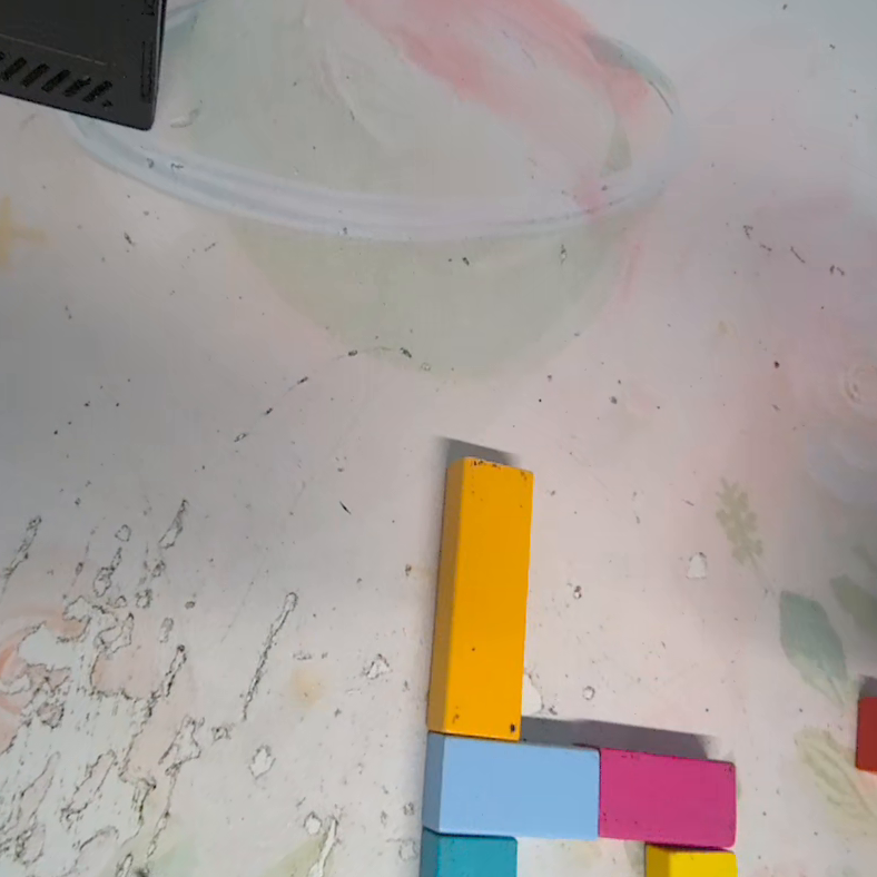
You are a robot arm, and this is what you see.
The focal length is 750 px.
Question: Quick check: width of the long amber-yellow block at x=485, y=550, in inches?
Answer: It measures about 1.3in.

